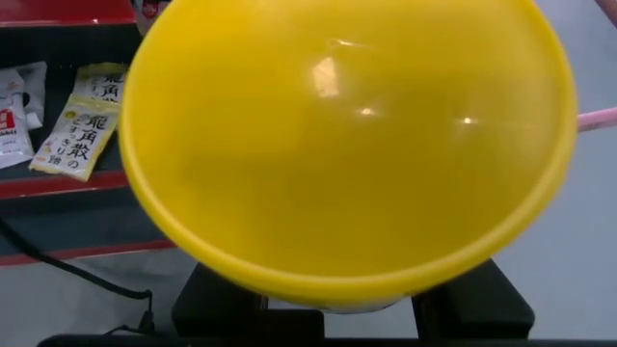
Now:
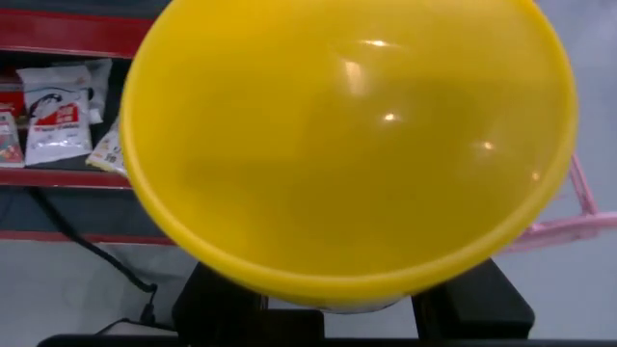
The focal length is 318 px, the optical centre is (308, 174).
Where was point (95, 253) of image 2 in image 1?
[69, 272]
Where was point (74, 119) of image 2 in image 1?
[10, 125]
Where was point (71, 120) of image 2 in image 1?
[6, 126]
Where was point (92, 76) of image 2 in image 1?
[25, 81]
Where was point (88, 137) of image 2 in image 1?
[28, 142]
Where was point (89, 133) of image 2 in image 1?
[28, 138]
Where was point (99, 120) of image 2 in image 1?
[39, 124]
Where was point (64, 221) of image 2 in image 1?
[26, 242]
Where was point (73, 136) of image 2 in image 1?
[11, 143]
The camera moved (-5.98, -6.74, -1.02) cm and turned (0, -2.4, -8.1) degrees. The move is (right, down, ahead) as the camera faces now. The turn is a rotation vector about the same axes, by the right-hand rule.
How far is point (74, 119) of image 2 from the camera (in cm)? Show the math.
Same point in image 1: (10, 125)
Lens distortion: small
With the camera's turn undone = (10, 125) rotated by (0, 2.4, 8.1) degrees = (43, 88)
Shift in x = 43 − 74 = -31 px
Pixels from centre = 43 − 308 = -265 px
Depth = (focal length × move right − pixels from centre × move ahead) / shift = (318 × (-5.98) − (-265) × (-1.02)) / (-31) = (-1901.64 − 270.3) / (-31) = -2171.94 / (-31) = 70.1 cm
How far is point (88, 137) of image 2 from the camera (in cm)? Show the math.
Same point in image 1: (28, 142)
Lens distortion: small
With the camera's turn undone = (28, 142) rotated by (0, 2.4, 8.1) degrees = (58, 106)
Shift in y = 106 − 137 = -31 px
Pixels from centre = 106 − 174 = -68 px
Depth = (focal length × move down − pixels from centre × move ahead) / shift = (318 × (-6.74) − (-68) × (-1.02)) / (-31) = (-2143.32 − 69.36) / (-31) = -2212.68 / (-31) = 71.4 cm
